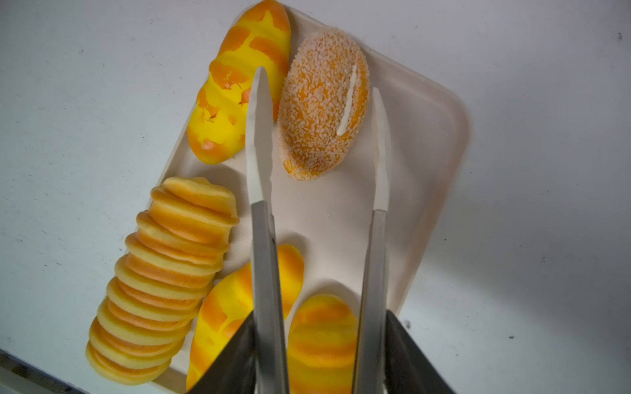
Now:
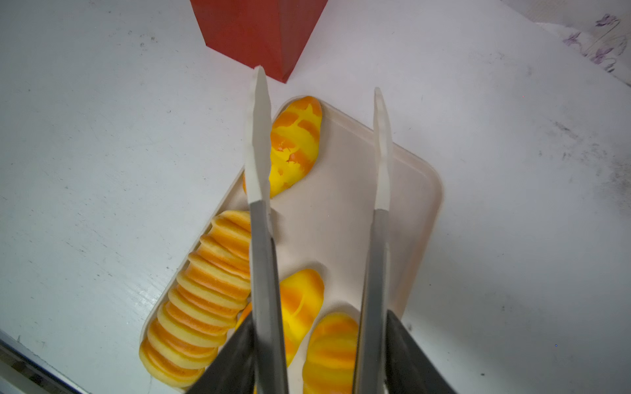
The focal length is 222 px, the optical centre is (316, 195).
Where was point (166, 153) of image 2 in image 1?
[94, 111]
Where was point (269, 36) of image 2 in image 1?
out of view
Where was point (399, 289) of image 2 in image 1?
[404, 261]
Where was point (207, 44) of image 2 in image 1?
out of view
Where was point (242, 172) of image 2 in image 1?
[191, 127]
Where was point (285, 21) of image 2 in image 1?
out of view
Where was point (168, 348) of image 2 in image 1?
[110, 348]
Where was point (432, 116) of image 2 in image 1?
[459, 13]
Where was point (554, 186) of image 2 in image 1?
out of view
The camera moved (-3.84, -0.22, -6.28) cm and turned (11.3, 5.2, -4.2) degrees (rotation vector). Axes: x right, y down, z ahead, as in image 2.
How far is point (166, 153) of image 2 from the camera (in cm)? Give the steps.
Match in image 1: (94, 111)
Lens distortion: small
Corrected for the turn = (94, 111) rotated by (-11.3, -5.2, 4.2) degrees = (72, 136)
Parallax in x = 72 - 166 = -94 px
Pixels from centre = 72 - 316 = -244 px
Depth = (focal length * move right - pixels from centre * move ahead) / parallax = (222 * (-3.84) - (-244) * (-6.28)) / (-94) = (-852.48 - 1532.32) / (-94) = -2384.8 / (-94) = 25.4 cm
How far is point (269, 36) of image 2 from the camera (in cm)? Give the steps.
Match in image 1: out of view, so can't triangulate
Depth ~ 23.4 cm
